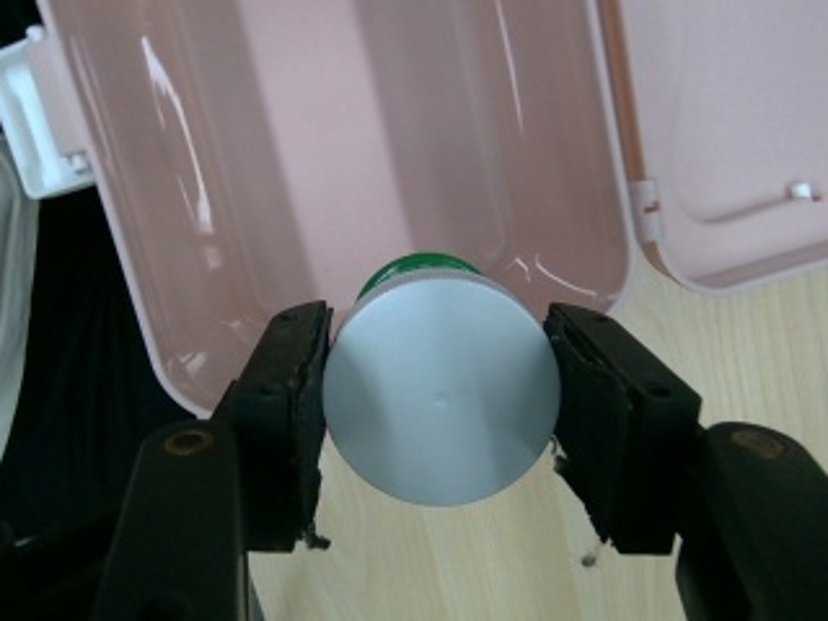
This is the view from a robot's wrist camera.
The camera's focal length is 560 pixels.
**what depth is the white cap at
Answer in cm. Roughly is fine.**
8

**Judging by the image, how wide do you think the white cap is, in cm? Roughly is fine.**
3

